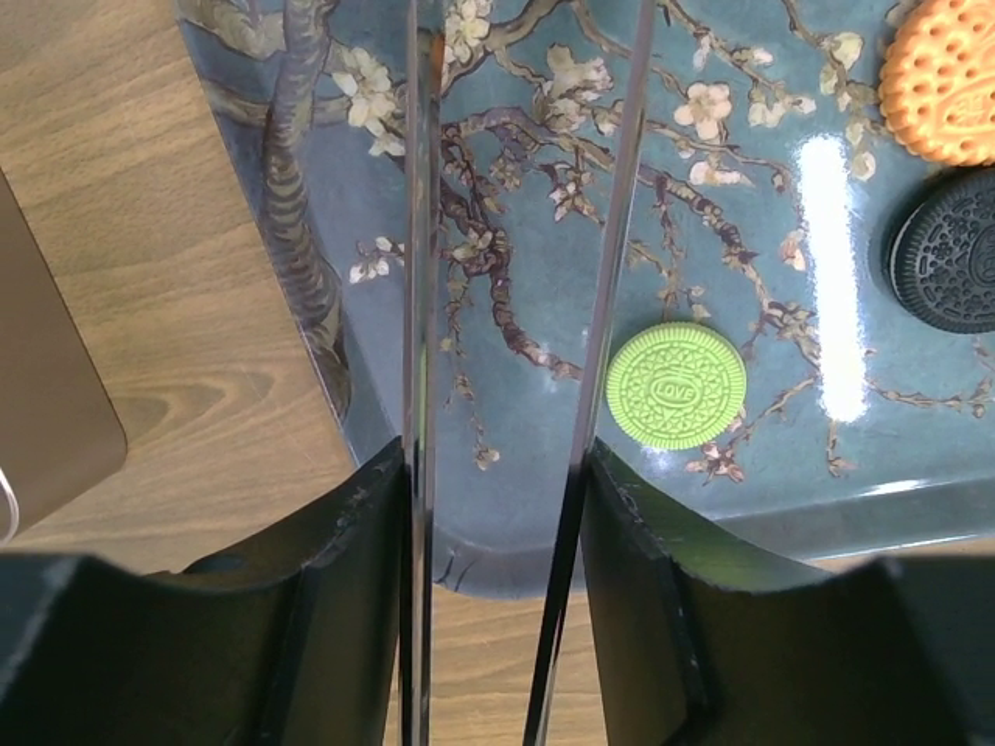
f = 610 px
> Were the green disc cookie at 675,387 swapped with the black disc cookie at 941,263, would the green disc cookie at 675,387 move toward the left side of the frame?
no
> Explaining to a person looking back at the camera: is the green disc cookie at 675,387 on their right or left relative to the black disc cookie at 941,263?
right
